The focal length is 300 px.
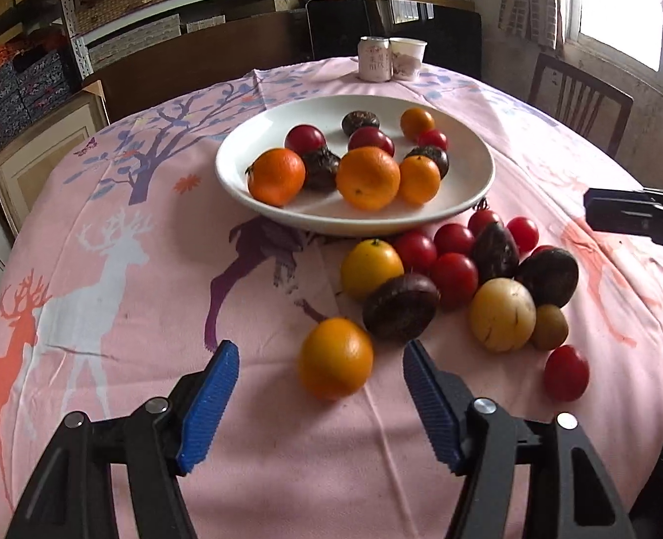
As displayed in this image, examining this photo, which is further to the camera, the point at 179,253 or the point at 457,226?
the point at 179,253

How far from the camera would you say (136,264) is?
0.701 ft

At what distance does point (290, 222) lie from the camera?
0.628ft

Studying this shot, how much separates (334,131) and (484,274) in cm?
24.4

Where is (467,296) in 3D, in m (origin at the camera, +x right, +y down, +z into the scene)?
(0.080, 0.016, 0.167)

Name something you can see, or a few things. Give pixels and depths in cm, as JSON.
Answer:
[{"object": "orange", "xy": [335, 357], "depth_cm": 13.0}]

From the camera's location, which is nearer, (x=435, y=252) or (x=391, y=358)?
(x=391, y=358)

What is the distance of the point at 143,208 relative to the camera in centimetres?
26.5

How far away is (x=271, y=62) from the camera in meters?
1.017

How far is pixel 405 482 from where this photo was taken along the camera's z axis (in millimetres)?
115

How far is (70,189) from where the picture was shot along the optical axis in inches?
12.41

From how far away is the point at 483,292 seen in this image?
0.155 metres

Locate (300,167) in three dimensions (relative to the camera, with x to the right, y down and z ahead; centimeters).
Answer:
(-2.3, -7.6, 21.7)

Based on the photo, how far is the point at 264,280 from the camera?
0.654 ft

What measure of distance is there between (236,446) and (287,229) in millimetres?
158

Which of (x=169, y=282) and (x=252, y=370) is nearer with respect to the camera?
(x=252, y=370)

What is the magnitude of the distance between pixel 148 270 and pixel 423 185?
222 millimetres

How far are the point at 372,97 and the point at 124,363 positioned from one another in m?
0.382
